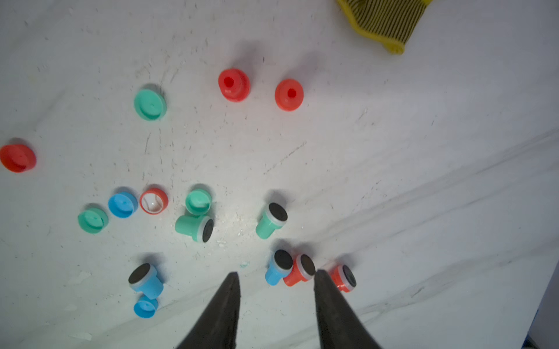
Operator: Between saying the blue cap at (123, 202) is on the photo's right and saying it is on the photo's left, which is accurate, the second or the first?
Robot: the second
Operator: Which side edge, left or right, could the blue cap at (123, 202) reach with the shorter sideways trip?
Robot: left
